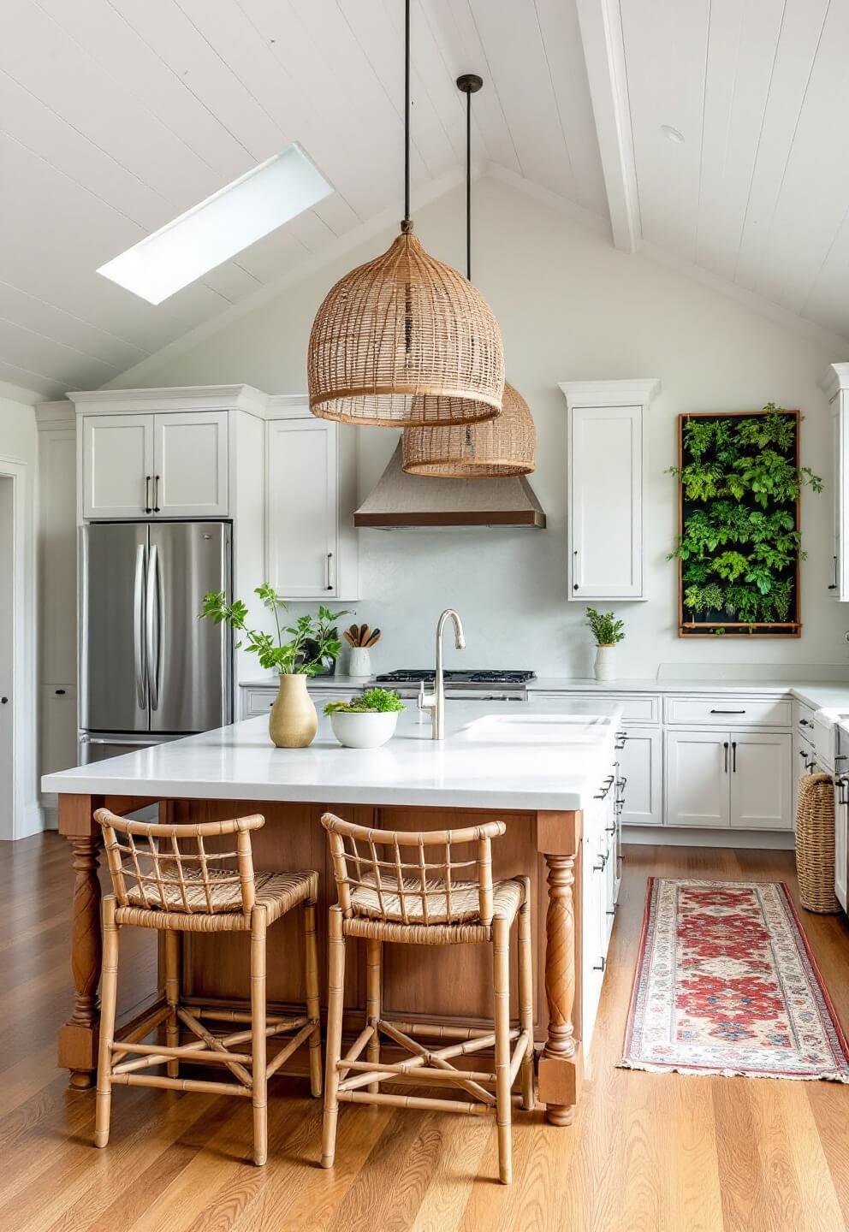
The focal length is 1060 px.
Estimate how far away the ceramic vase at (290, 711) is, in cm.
333.8
